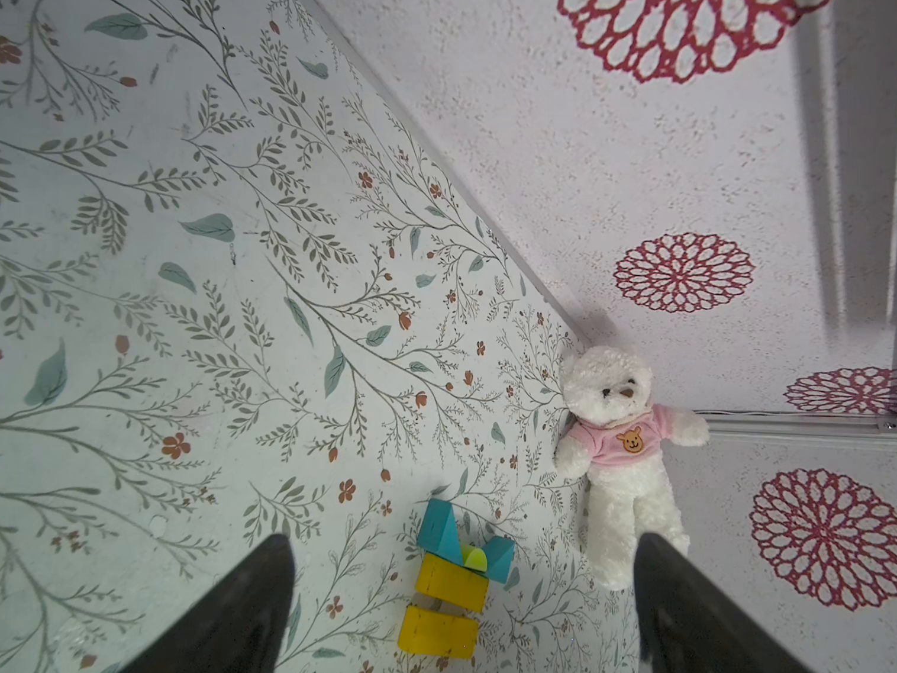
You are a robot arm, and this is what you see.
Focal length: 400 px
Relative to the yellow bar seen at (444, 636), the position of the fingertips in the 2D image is higher.
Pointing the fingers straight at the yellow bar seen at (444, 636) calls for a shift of 2.5cm to the left and 31.7cm down.
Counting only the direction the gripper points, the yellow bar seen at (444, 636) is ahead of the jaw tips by 14.5cm.
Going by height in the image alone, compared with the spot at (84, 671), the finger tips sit higher.
